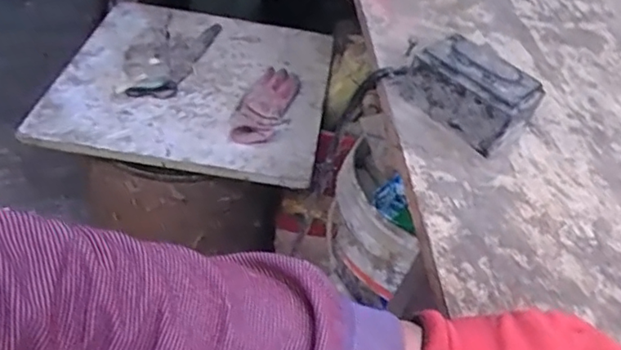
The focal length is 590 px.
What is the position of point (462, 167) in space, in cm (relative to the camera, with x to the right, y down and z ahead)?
(13.8, -0.7, 53.7)

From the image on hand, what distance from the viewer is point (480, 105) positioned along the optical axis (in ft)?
1.719

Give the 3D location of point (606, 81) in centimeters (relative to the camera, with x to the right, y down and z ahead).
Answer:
(34.6, -10.9, 68.9)

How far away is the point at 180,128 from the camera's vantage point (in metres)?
0.961

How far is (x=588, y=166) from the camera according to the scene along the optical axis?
1.885 ft

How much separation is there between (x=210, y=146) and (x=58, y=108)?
24.4 centimetres

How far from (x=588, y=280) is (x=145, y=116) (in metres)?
0.717

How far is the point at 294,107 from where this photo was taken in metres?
1.036

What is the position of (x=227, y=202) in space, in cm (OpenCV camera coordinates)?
(-14.5, 4.8, 103.4)

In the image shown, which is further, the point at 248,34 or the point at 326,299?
the point at 248,34

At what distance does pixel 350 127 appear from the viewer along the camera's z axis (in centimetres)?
111.7

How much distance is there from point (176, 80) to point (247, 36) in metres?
0.212

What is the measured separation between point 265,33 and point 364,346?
3.060 feet

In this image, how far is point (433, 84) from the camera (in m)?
0.551

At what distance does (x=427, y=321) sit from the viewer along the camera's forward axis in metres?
0.380

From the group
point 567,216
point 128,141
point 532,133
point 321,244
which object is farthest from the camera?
point 321,244

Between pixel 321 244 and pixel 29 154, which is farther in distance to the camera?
pixel 29 154

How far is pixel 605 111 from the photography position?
0.642 m

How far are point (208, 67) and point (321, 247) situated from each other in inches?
16.59

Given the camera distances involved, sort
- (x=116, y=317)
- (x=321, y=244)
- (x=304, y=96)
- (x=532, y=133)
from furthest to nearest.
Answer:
1. (x=321, y=244)
2. (x=304, y=96)
3. (x=532, y=133)
4. (x=116, y=317)

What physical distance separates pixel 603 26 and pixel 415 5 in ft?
0.868

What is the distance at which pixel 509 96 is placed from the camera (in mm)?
524

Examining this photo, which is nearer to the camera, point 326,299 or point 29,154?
point 326,299
